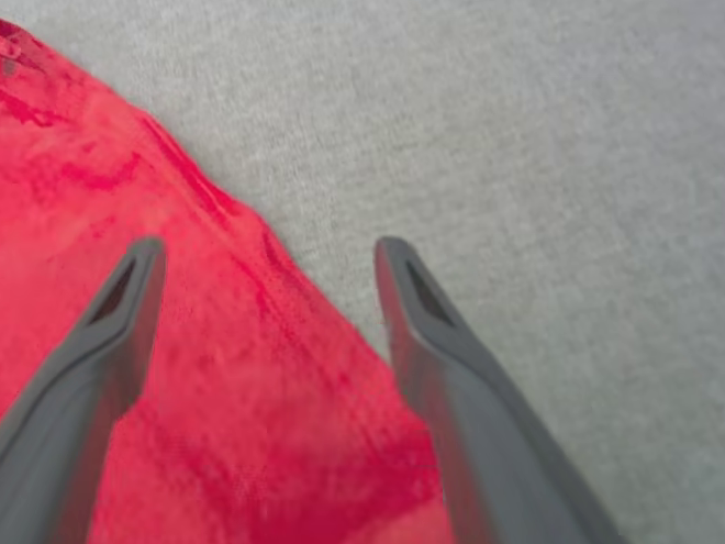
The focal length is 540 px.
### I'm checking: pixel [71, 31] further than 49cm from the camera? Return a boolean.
false

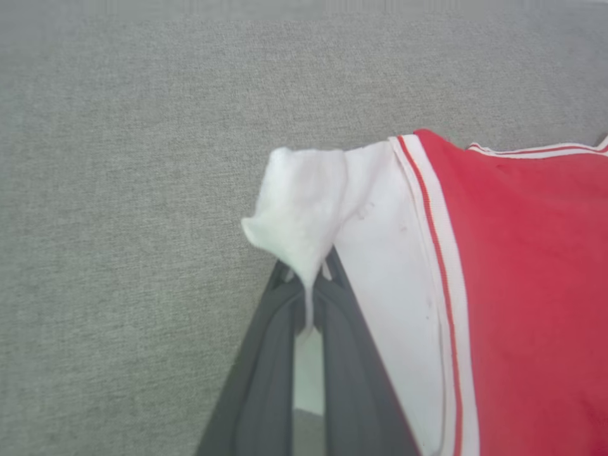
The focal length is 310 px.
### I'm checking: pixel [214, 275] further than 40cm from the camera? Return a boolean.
false

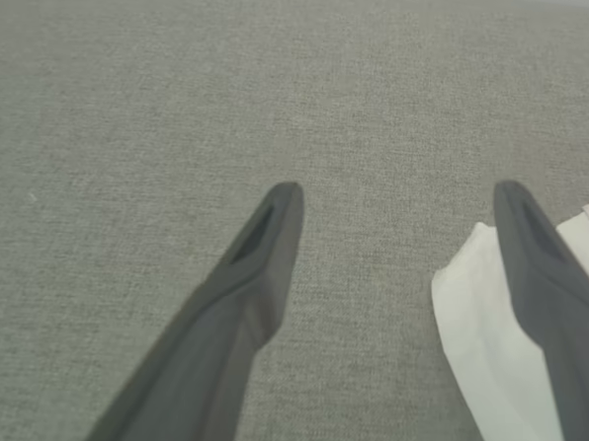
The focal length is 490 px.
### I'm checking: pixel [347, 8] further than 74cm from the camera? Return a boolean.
false

